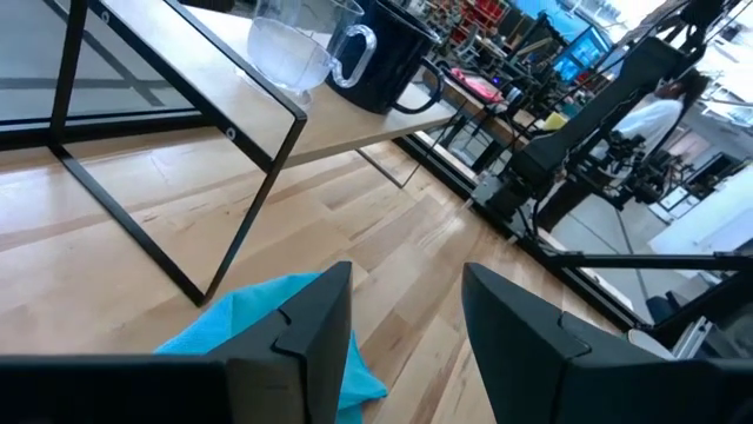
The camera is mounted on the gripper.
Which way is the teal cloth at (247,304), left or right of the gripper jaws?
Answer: left
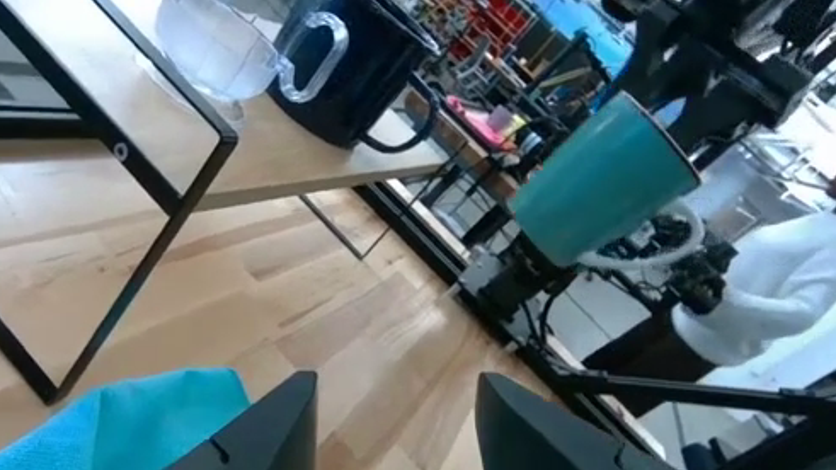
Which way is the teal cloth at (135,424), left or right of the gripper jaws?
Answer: left
